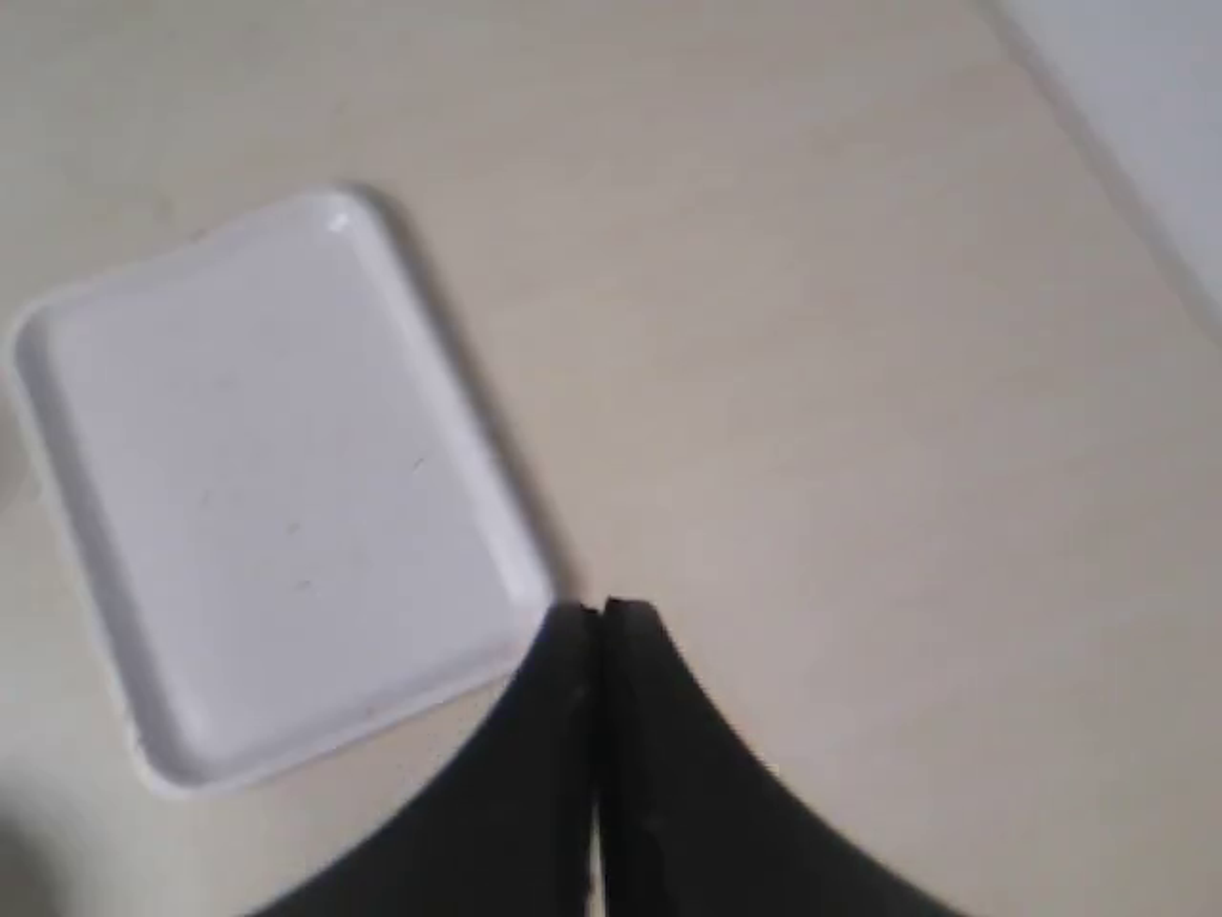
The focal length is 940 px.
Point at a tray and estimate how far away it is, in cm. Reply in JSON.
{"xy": [308, 558], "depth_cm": 43.5}
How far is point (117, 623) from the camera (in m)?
0.431
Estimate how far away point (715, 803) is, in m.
0.074
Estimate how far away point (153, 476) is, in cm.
44.8
